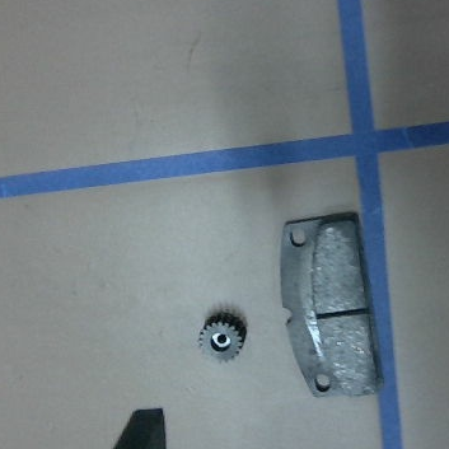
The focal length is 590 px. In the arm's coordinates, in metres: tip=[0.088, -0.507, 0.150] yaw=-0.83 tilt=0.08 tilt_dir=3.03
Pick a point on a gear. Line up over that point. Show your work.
Gear: at (223, 335)
Going straight down, the gripper lands at: (338, 292)
Error right in the image ≈ -0.056 m
Error up in the image ≈ -0.024 m
Image right, in the arm's axes = (cos(yaw), sin(yaw)) = (cos(-0.83), sin(-0.83)) = (0.675, -0.738)
Image up, in the arm's axes = (-sin(yaw), cos(yaw)) = (0.738, 0.675)
Move = error right × image right + error up × image up = -0.056 × (0.675, -0.738) + (-0.024) × (0.738, 0.675) = (-0.056, 0.025) m
Target = tip + move = (0.088, -0.507) + (-0.056, 0.025) = (0.032, -0.482) m
Length of the move = √((-0.056)² + 0.025²) = 0.061 m
Lined up to begin with (within 0.02 m)? 0.061 ≥ 0.02, so no
